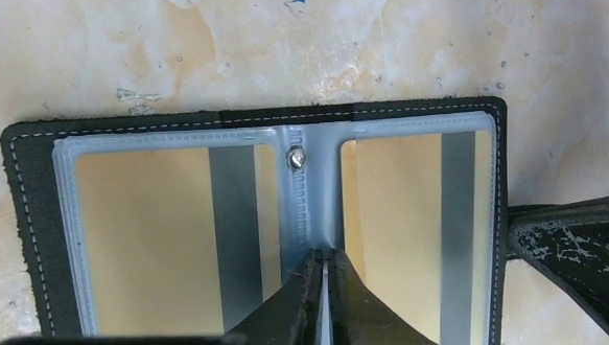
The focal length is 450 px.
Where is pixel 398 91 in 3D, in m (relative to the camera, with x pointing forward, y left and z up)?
(0.153, -0.032, 0.027)

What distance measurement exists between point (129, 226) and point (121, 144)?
0.91 inches

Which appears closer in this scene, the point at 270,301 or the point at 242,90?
the point at 270,301

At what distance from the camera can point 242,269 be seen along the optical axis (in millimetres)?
140

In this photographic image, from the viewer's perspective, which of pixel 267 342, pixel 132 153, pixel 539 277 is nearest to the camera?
pixel 267 342

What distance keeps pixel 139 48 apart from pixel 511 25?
0.12m

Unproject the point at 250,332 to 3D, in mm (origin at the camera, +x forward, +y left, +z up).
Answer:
(80, 10, -29)

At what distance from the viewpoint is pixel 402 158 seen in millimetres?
146

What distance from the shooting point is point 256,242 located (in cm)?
13.9

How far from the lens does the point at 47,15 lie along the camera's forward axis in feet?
0.42

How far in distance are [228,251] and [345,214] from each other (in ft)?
0.13

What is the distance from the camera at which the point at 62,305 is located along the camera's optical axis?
0.436 feet

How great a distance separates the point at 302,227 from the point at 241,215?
2.0cm

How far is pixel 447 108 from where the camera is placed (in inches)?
6.00

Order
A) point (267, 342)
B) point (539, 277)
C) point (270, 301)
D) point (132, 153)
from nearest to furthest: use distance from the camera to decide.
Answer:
point (267, 342)
point (270, 301)
point (132, 153)
point (539, 277)

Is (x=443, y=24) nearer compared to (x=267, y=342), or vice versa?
(x=267, y=342)

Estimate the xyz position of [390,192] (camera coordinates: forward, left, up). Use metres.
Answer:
(0.147, -0.028, -0.007)

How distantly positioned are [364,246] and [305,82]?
5.6cm

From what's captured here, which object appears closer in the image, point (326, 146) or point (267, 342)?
point (267, 342)

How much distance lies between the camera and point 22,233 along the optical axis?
0.429ft

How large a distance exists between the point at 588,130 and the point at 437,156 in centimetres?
7.3

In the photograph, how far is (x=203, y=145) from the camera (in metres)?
0.13

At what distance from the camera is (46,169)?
127 mm
